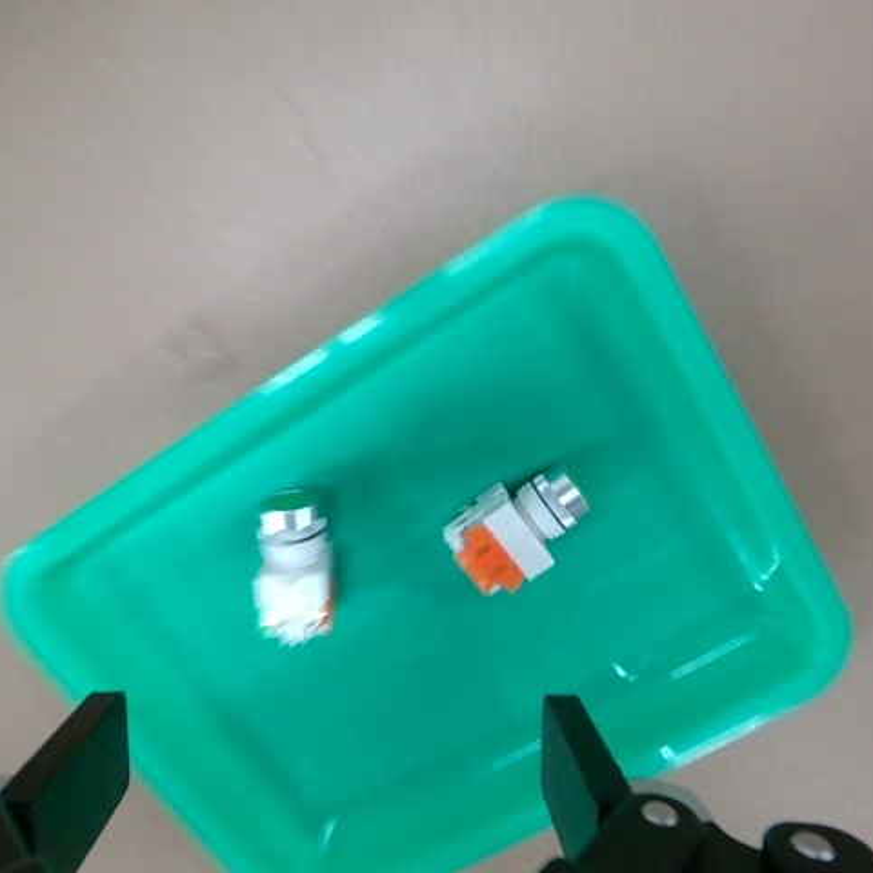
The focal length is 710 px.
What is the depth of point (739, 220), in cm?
29.2
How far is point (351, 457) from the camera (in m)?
0.323
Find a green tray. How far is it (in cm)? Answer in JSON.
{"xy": [373, 746], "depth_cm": 37.3}
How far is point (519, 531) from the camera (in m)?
0.314
